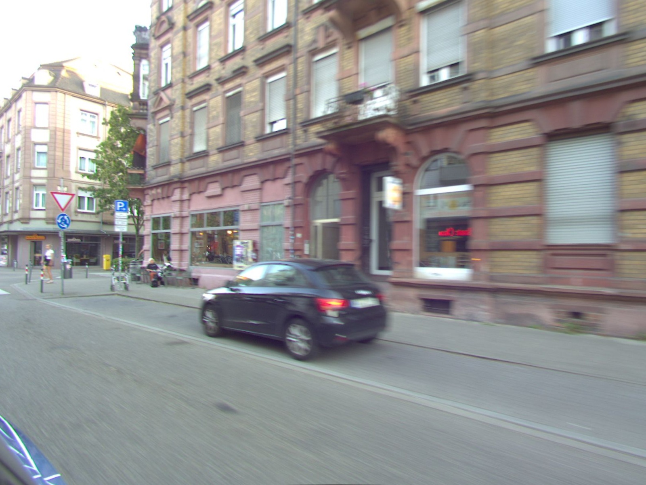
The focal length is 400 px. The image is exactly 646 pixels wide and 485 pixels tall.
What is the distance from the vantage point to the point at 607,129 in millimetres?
7339

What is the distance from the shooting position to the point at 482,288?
8465mm

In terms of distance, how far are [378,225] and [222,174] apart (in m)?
6.99

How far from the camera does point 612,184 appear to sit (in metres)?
7.34

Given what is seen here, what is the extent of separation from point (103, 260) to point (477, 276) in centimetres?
3459

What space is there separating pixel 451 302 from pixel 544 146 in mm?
3721

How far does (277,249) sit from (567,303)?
8.57m

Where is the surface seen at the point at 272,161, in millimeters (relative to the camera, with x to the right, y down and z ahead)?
(-1674, -2596, 13443)

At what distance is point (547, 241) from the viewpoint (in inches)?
313

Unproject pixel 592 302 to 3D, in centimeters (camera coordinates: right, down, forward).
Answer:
(495, 107, 722)

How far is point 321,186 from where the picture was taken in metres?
13.1

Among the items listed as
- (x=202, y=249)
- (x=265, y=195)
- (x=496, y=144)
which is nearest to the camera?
(x=496, y=144)

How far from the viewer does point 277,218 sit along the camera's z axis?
13404 mm

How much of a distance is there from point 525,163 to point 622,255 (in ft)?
7.97

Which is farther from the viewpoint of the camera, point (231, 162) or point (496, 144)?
point (231, 162)

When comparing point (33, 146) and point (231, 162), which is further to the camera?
point (33, 146)

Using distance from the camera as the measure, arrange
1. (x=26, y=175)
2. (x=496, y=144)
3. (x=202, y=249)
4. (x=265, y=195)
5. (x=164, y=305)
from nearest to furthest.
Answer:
(x=496, y=144), (x=164, y=305), (x=265, y=195), (x=202, y=249), (x=26, y=175)

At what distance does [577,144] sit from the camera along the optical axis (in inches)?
305

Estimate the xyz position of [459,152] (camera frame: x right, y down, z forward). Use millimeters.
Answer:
(3111, -1980, 9049)

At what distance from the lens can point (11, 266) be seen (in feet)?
127

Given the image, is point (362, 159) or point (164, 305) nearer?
point (362, 159)

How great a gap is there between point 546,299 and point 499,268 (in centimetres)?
108

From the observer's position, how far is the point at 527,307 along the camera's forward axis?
26.0 ft
